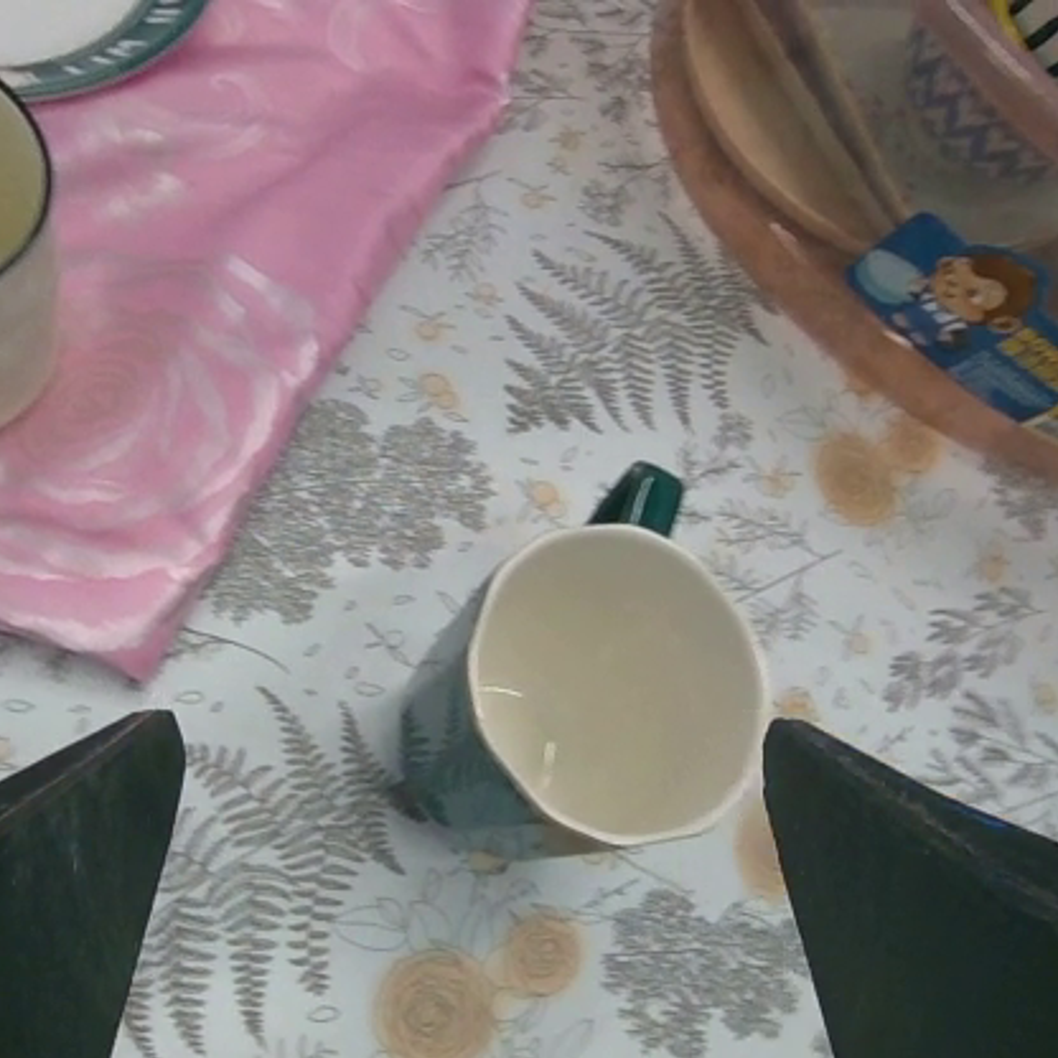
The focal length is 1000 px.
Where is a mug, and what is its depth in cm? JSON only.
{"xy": [586, 713], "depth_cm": 32.6}
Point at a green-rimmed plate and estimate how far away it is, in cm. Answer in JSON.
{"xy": [54, 49], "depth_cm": 36.6}
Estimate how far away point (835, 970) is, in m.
0.121
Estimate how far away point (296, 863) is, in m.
0.321
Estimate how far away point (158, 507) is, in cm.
32.5
